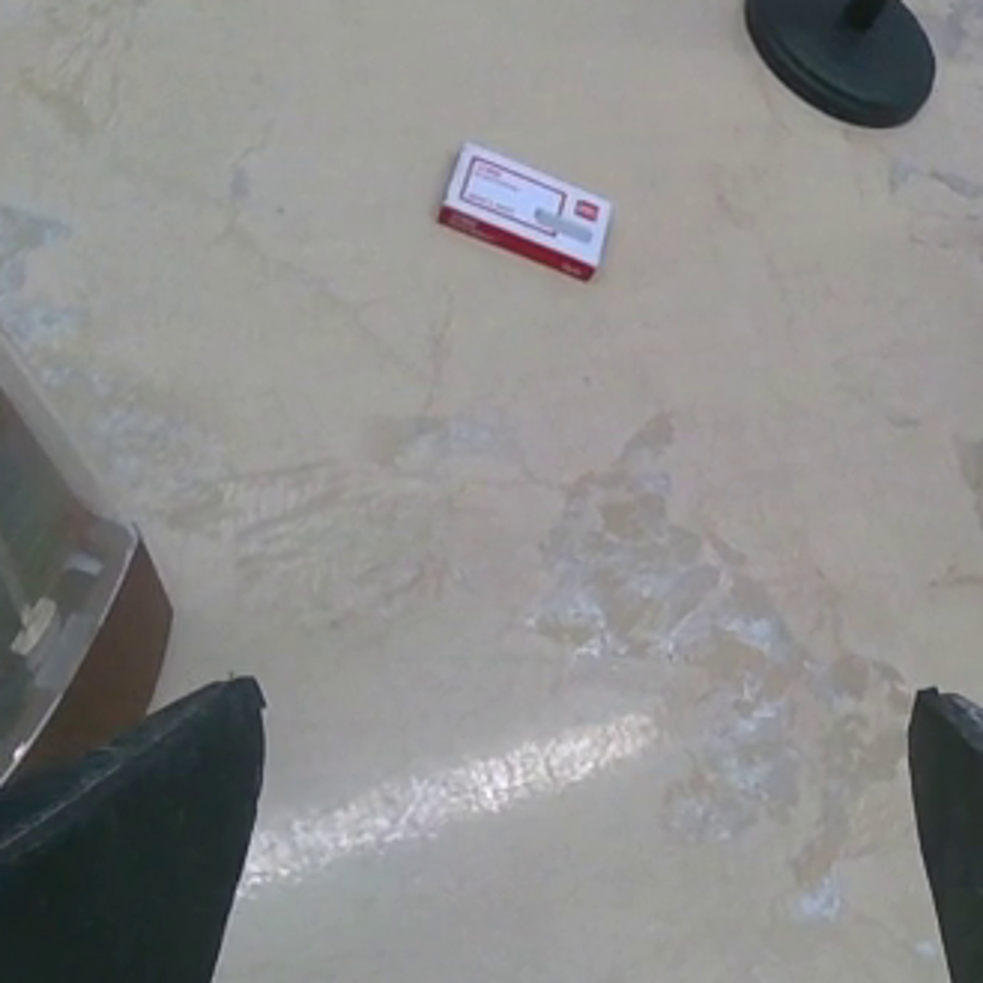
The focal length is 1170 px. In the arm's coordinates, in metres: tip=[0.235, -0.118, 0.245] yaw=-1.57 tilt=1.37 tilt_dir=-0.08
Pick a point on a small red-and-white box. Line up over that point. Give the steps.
Small red-and-white box: at (521, 210)
Where the gripper would land: (317, 971)
Gap right in the image: about 0.041 m
Gap up in the image: about 0.299 m
Image right, in the arm's axes = (cos(yaw), sin(yaw)) = (cos(-1.57), sin(-1.57)) = (0.001, -1.000)
Image up, in the arm's axes = (-sin(yaw), cos(yaw)) = (1.000, 0.001)
Move = gap right * image right + gap up * image up = 0.041 * (0.001, -1.000) + 0.299 * (1.000, 0.001) = (0.299, -0.041) m
Target = tip + move = (0.235, -0.118) + (0.299, -0.041) = (0.534, -0.159) m
Distance to move = sqrt(0.299^2 + (-0.041)^2) = 0.302 m
Lined up already (within 0.02 m)? 0.302 >= 0.02, so no
